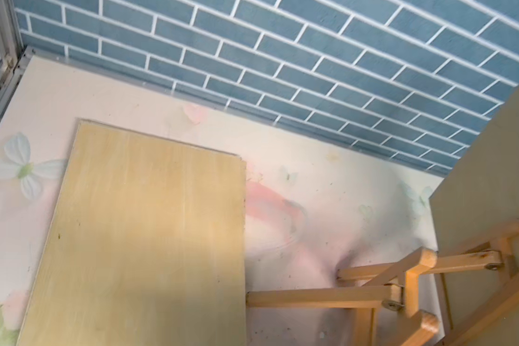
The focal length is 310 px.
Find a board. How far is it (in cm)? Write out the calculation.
Pixel: (135, 301)
Endpoints: (35, 279), (244, 328)
Size in the image = sqrt((244 - 35)^2 + (328 - 279)^2) = 215 px
True size ≈ 30.6 cm
Distance = focal length * true size / size in the image = 310 * 30.6 / 215 = 44.1 cm
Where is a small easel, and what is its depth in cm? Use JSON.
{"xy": [388, 289], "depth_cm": 34.6}
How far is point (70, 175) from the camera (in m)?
0.503
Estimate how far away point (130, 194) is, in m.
0.518
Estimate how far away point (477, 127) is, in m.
0.739
